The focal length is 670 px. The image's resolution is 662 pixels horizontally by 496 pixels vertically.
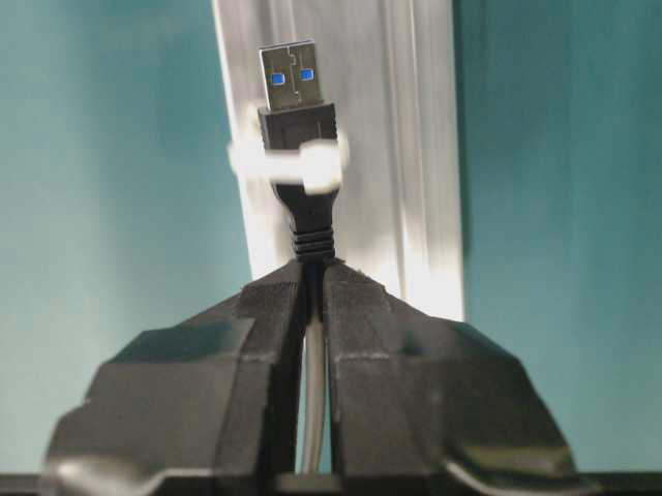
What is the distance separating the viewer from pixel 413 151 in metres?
0.202

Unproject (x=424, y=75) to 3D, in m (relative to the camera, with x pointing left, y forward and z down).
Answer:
(-0.028, 0.194, -0.053)

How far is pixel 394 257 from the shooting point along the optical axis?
0.697ft

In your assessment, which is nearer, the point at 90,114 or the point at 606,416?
the point at 90,114

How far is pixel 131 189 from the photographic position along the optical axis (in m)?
0.204

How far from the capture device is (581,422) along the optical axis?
243mm

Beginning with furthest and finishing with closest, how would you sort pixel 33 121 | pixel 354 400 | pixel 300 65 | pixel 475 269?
pixel 475 269, pixel 33 121, pixel 300 65, pixel 354 400

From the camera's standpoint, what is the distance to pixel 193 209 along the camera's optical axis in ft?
0.679

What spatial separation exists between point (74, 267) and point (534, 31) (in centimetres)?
15.7

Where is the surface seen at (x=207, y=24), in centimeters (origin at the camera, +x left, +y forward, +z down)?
(3.4, 18.9, -6.6)

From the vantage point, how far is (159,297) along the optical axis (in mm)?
214

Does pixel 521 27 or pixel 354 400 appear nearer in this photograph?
pixel 354 400

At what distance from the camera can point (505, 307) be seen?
22.7 centimetres

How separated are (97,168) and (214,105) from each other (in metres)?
0.040

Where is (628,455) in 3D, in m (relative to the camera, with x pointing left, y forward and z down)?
(-0.112, 0.250, 0.073)

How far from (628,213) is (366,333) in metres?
0.161

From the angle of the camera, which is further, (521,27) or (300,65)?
(521,27)

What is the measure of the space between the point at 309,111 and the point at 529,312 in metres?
0.119

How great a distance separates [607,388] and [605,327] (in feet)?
0.078

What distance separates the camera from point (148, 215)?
0.677 ft

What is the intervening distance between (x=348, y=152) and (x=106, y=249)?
0.080 meters

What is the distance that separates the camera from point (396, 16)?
0.616ft

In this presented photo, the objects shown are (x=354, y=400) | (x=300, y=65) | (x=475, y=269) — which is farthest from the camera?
(x=475, y=269)
